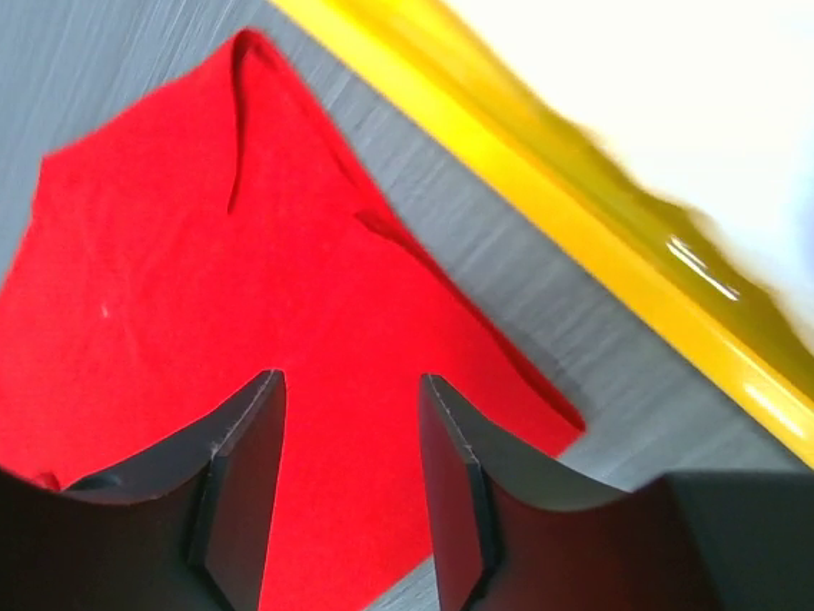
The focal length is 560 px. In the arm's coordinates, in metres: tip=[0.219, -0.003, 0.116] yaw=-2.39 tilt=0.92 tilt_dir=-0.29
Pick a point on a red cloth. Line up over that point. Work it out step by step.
Red cloth: at (211, 242)
Spot straight below the gripper: (488, 338)
Gap right in the picture: about -0.161 m
Gap up in the picture: about 0.040 m
Picture right, in the arm's axes = (cos(yaw), sin(yaw)) = (cos(-2.39), sin(-2.39)) = (-0.731, -0.683)
Picture up, in the arm's axes = (-sin(yaw), cos(yaw)) = (0.683, -0.731)
Move = gap right * picture right + gap up * picture up = -0.161 * (-0.731, -0.683) + 0.040 * (0.683, -0.731) = (0.145, 0.081) m
Goal = tip + move = (0.219, -0.003) + (0.145, 0.081) = (0.364, 0.078) m
Distance to move = sqrt(0.145^2 + 0.081^2) = 0.166 m
Already lined up (within 0.02 m)? 0.166 >= 0.02, so no
